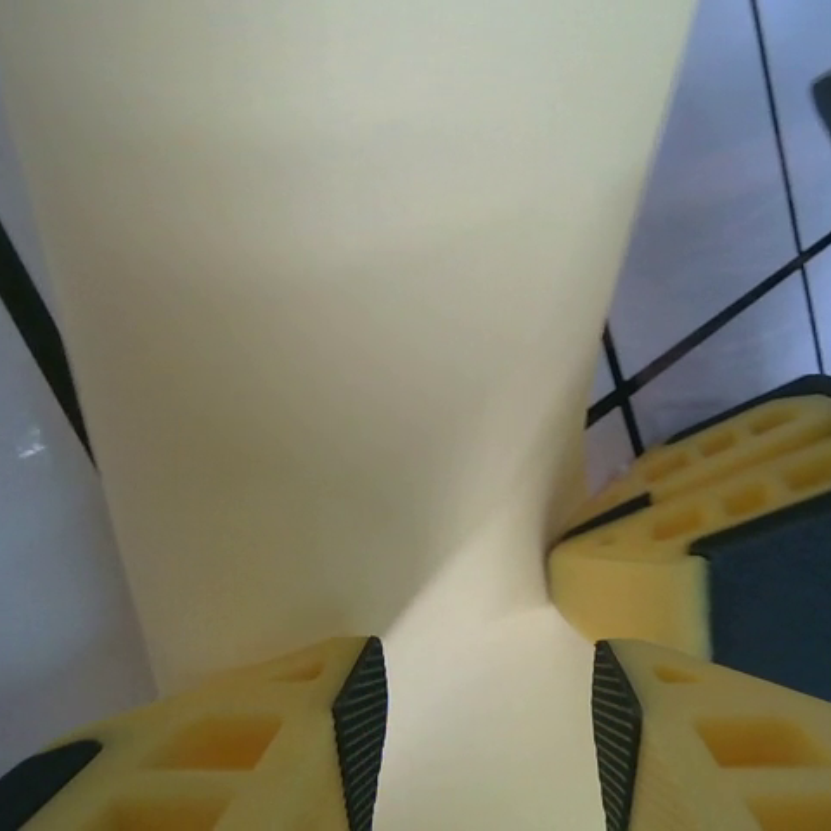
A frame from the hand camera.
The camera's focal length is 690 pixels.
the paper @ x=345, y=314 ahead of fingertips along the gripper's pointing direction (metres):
0.037
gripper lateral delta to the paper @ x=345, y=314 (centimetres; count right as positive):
-2.3
